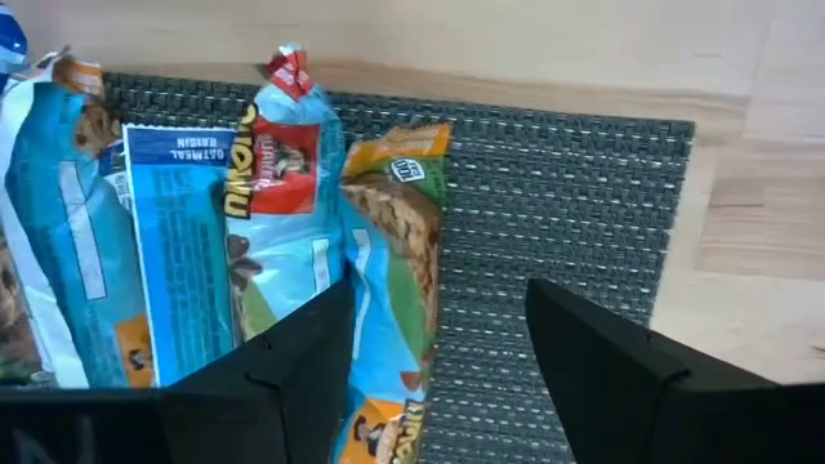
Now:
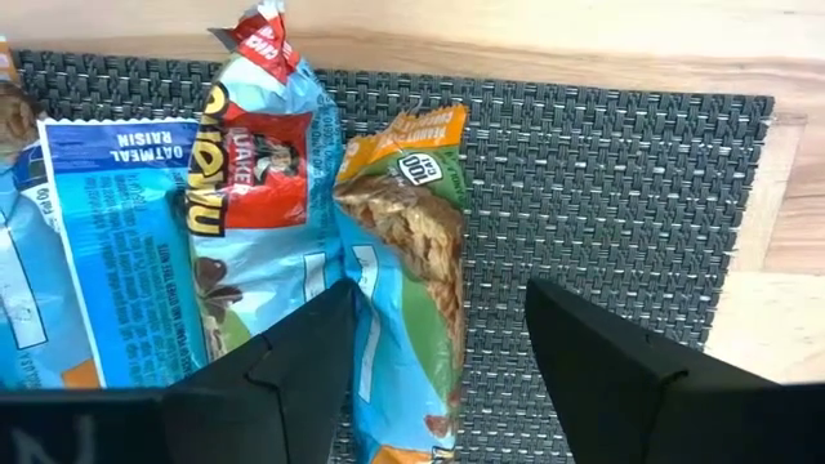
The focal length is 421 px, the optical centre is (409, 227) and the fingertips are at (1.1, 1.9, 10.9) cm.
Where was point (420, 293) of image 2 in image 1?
[401, 267]
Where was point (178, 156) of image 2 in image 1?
[220, 157]
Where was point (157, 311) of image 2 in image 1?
[195, 276]
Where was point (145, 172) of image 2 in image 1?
[194, 167]
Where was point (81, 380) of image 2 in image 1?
[131, 332]
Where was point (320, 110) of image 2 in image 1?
[327, 123]
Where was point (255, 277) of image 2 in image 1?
[272, 254]
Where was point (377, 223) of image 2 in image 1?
[370, 209]
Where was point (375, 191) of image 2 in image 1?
[370, 184]
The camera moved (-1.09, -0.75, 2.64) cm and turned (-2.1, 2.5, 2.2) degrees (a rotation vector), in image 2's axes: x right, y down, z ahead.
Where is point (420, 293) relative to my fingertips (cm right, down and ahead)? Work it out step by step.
In image 1: (401, 267)
Lens distortion: small
Corrected for the turn = (401, 267) rotated by (2.1, -2.5, -2.2) degrees = (384, 252)
Parallax in y = 252 − 293 = -41 px
Pixels from centre = 252 − 227 = 25 px
Depth = (focal length × move down − pixels from centre × move ahead) ÷ parallax = (421 × (-0.75) − 25 × 2.64) ÷ (-41) = (-315.75 − 66) ÷ (-41) = -381.75 ÷ (-41) = 9.3 cm
Right of the camera = (x − centre x) × depth ÷ focal length = (420 − 409) × 9.3 ÷ 421 = 0.2 cm
Down from the camera = (y − centre y) × depth ÷ focal length = (293 − 227) × 9.3 ÷ 421 = 1.5 cm
From the fingertips = (right, down, depth) − fingertips = (0.2, 1.5, 9.3) − (1.1, 1.9, 10.9) = (-0.9, -0.4, -1.6) cm
Between the fingers? yes
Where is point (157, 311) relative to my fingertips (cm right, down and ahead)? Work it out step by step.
In image 1: (195, 276)
Lens distortion: small
Corrected for the turn = (195, 276) rotated by (2.1, -2.5, -2.2) degrees = (174, 270)
Parallax in y = 270 − 311 = -41 px
Pixels from centre = 270 − 227 = 43 px
Depth = (focal length × move down − pixels from centre × move ahead) ÷ parallax = (421 × (-0.75) − 43 × 2.64) ÷ (-41) = (-315.75 − 113.52) ÷ (-41) = -429.27 ÷ (-41) = 10.5 cm
Right of the camera = (x − centre x) × depth ÷ focal length = (157 − 409) × 10.5 ÷ 421 = -6.3 cm
Down from the camera = (y − centre y) × depth ÷ focal length = (311 − 227) × 10.5 ÷ 421 = 2.1 cm
From the fingertips = (right, down, depth) − fingertips = (-6.3, 2.1, 10.5) − (1.1, 1.9, 10.9) = (-7.4, 0.2, -0.4) cm
Between the fingers? no
